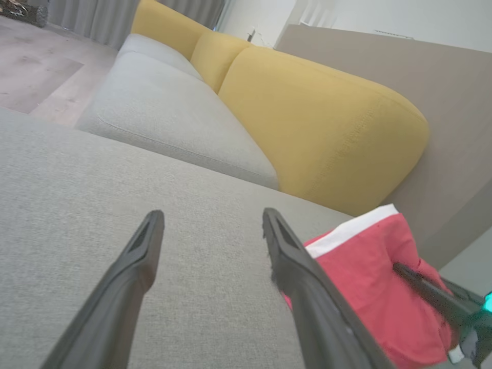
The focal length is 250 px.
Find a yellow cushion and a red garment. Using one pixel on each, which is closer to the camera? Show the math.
Yellow cushion: pixel (337, 129), depth ≈ 65.9 cm
Red garment: pixel (357, 250), depth ≈ 26.6 cm
Depths: 26.6 < 65.9
Closer to the camera: red garment
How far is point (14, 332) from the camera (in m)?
0.15
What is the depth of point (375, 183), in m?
0.72
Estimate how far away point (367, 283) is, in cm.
25.9
